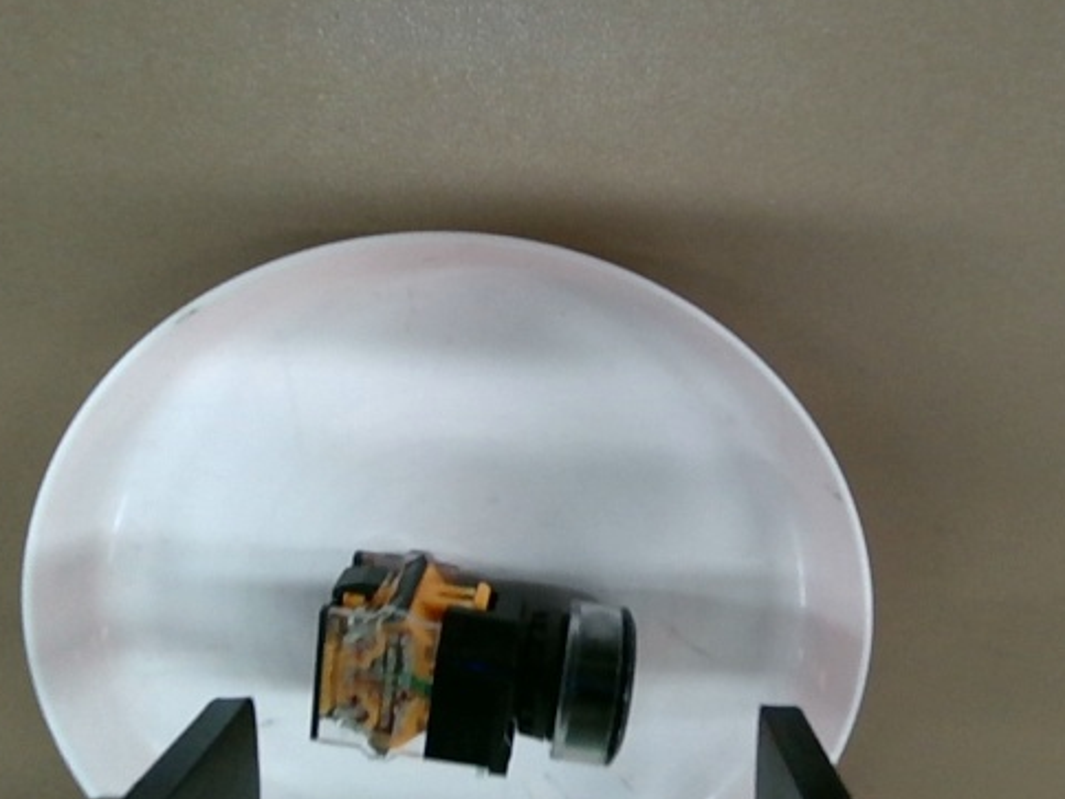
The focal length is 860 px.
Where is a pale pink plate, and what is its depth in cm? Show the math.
Position in the image: (447, 388)
Edges: (23, 586), (870, 586)
Size in the image = 870 - 23 = 847 px
Actual size ≈ 18.1 cm
Distance from the camera = focal length · actual size / size in the image = 860 · 18.1 / 847 = 18.4 cm
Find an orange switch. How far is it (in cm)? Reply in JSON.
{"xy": [465, 661], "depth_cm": 17.7}
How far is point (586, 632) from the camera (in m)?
0.183
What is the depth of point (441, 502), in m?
0.196
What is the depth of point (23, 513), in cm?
19.5
